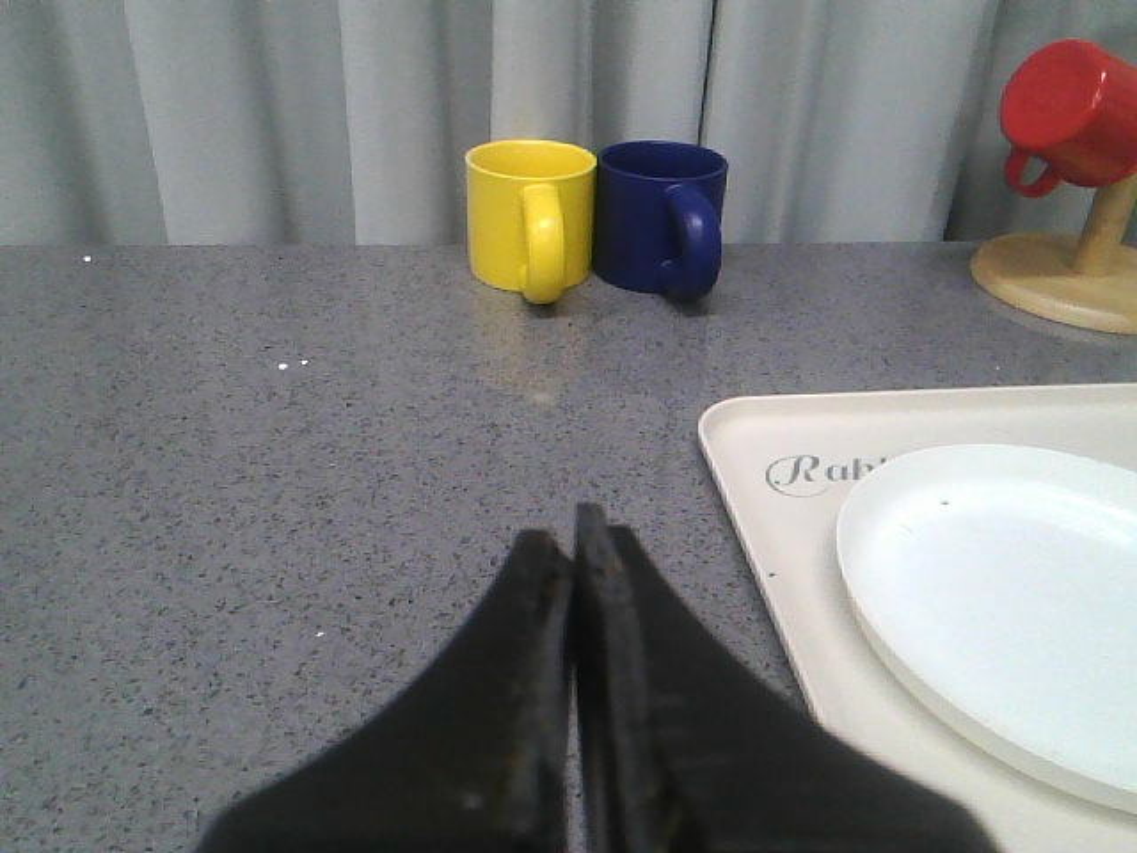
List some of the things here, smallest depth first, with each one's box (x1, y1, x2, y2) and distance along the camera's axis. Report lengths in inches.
1. white plate: [837, 444, 1137, 812], 14.1 in
2. beige tray: [698, 384, 1137, 853], 16.6 in
3. red mug: [1000, 39, 1137, 197], 19.9 in
4. yellow mug: [465, 140, 597, 304], 21.4 in
5. dark blue mug: [593, 140, 727, 302], 22.1 in
6. wooden mug holder: [970, 176, 1137, 334], 23.9 in

